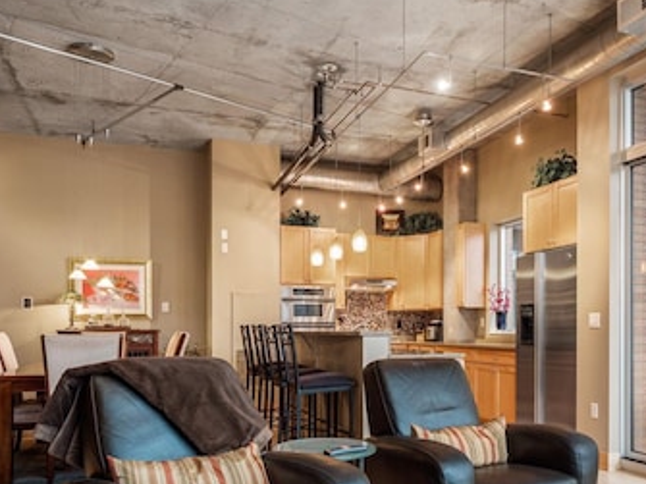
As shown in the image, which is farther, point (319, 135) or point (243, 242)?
point (243, 242)

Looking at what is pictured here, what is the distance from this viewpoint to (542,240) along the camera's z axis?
572 cm

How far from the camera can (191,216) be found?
8.28 m

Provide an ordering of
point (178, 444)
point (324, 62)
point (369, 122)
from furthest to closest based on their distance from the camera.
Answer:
1. point (369, 122)
2. point (324, 62)
3. point (178, 444)

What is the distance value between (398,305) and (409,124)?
261 cm

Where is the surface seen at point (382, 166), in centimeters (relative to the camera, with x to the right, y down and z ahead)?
(92, -107, 909)

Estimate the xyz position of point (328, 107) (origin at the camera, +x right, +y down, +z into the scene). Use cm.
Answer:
(10, -141, 679)

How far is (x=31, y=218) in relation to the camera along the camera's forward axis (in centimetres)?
766

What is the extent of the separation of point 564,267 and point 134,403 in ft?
13.5

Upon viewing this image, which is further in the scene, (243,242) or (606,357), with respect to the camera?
(243,242)

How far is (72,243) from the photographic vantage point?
306 inches

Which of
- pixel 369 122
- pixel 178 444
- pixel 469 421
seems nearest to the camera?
pixel 178 444

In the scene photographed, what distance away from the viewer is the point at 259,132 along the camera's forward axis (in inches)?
303

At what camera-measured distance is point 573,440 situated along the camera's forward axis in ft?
8.85

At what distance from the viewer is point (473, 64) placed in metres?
5.57

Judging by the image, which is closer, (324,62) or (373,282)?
(324,62)

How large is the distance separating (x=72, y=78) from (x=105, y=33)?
3.49 feet

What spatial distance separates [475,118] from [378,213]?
10.3ft

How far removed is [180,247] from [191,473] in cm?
619

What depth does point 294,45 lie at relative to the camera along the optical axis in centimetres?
542

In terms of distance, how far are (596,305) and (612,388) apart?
2.28 ft

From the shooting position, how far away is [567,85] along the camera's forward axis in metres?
4.88

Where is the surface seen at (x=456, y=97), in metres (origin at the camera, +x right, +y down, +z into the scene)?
(1.41, -1.47, 6.42)
